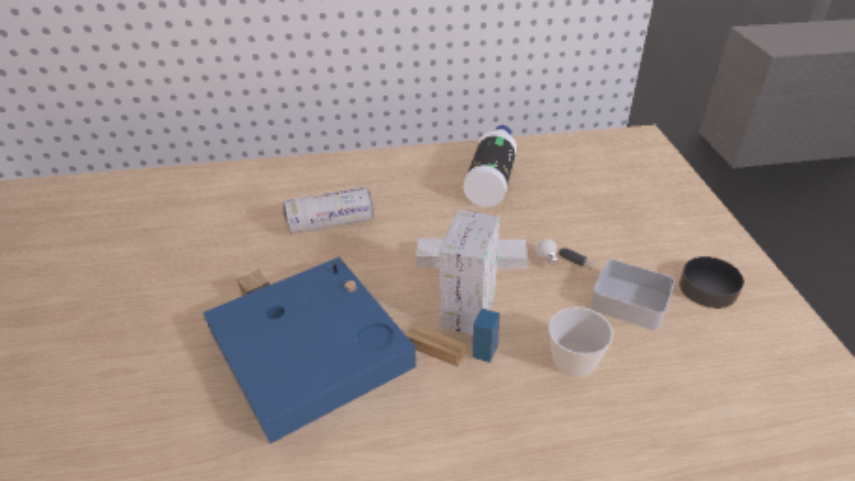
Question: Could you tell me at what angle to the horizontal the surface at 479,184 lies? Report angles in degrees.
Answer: 89

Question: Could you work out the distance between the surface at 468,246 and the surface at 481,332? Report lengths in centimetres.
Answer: 10

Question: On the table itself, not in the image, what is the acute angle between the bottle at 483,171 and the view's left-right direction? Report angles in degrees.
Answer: 76

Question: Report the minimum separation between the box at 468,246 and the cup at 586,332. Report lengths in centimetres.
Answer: 8

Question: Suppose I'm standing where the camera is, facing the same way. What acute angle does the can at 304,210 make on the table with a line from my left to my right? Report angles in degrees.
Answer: 15

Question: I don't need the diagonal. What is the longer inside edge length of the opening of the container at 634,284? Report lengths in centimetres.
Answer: 9

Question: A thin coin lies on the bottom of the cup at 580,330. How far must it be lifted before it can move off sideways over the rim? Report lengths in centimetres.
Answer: 5

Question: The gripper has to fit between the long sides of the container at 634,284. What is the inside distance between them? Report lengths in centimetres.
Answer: 7

